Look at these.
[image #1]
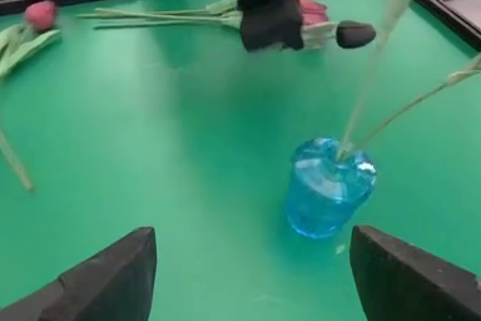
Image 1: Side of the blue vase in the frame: right.
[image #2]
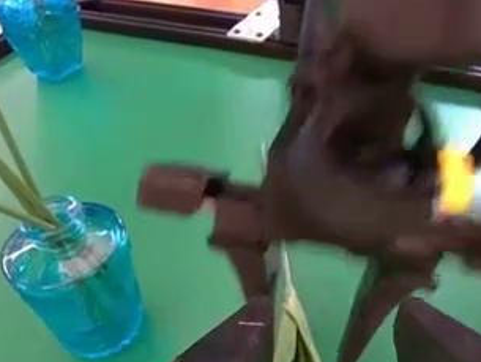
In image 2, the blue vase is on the left.
